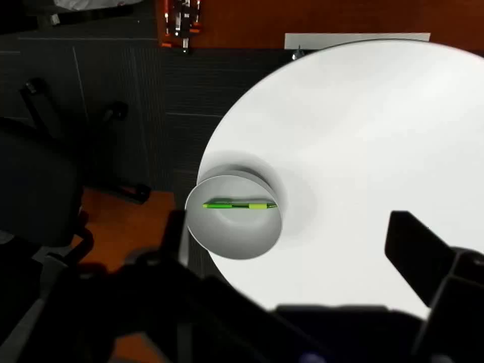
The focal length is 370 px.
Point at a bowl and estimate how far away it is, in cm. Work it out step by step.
Pixel: (237, 233)
Edge pixels: (222, 173), (244, 258)
Span in pixels = √((244 − 222)² + (258 − 173)²) = 88 px
Actual span ≈ 15.5 cm
Depth = focal length × actual span / span in pixels = 370 × 15.5 / 88 = 65.2 cm
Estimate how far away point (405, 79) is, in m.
0.524
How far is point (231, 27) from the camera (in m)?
1.283
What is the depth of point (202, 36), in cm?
131.8
